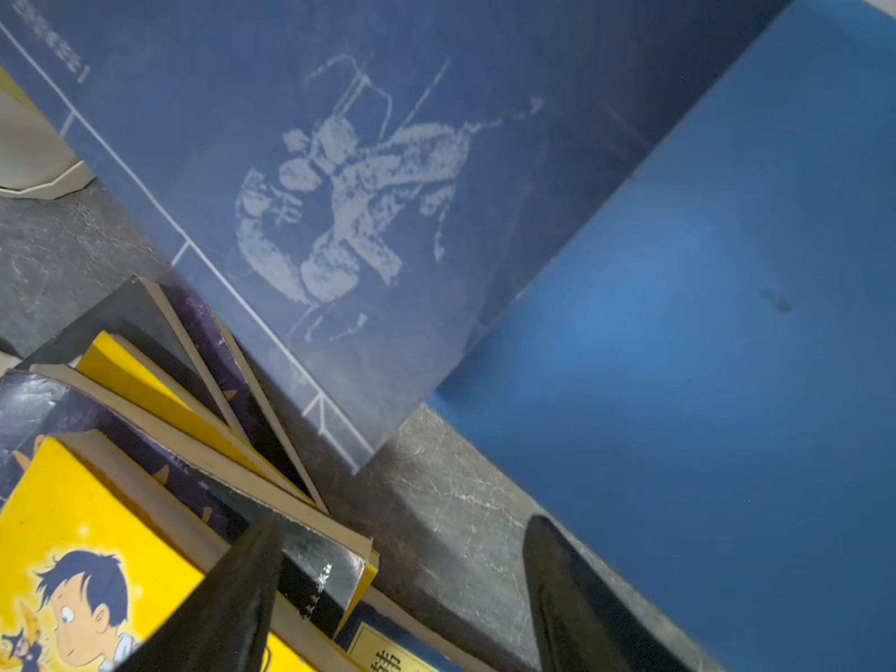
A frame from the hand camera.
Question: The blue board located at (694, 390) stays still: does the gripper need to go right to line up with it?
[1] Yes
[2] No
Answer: 1

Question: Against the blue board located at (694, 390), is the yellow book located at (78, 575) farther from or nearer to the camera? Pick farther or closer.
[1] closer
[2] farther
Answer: 2

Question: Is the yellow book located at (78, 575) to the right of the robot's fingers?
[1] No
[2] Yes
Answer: 1

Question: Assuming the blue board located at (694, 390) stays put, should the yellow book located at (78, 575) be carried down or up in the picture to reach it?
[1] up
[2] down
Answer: 1

